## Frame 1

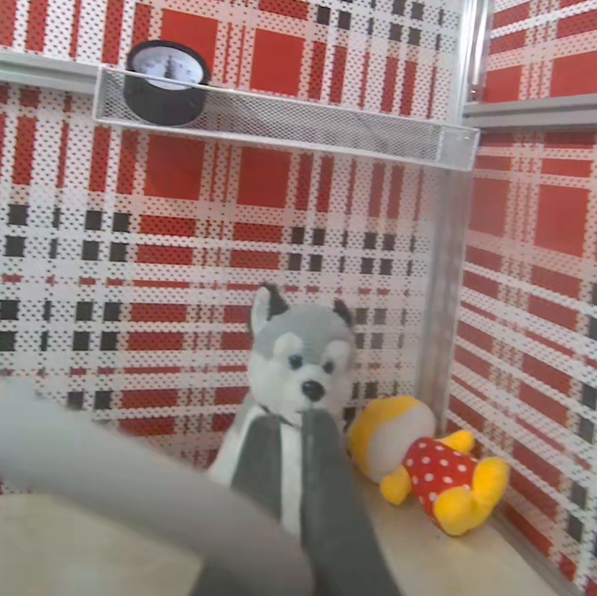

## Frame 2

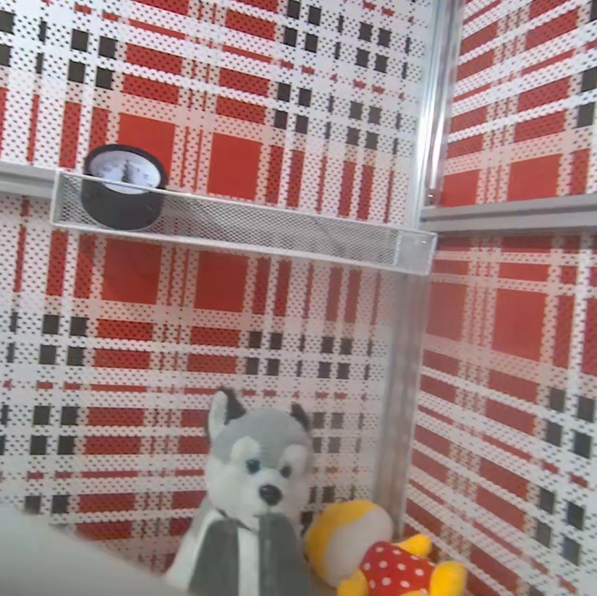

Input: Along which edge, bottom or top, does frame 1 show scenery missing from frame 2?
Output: Bottom
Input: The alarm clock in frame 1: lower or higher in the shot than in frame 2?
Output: Higher
